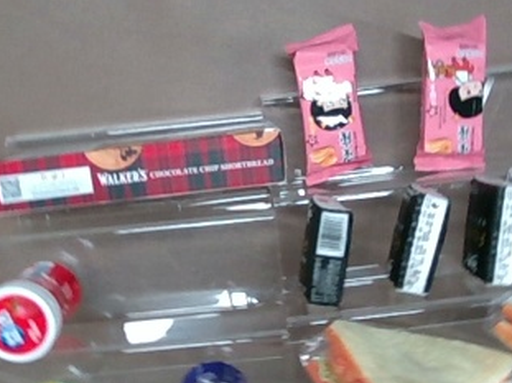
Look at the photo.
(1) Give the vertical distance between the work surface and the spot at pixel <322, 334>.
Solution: roughly 16.0 cm
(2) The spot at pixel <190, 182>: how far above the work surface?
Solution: roughly 11.0 cm
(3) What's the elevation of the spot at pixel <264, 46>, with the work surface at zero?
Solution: roughly 0.0 cm
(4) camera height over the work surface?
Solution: roughly 59.2 cm
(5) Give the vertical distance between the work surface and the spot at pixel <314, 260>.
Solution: roughly 14.1 cm
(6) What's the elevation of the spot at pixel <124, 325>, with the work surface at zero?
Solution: roughly 1.5 cm
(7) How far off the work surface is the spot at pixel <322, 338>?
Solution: roughly 16.2 cm
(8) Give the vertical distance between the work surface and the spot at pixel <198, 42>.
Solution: roughly 0.0 cm
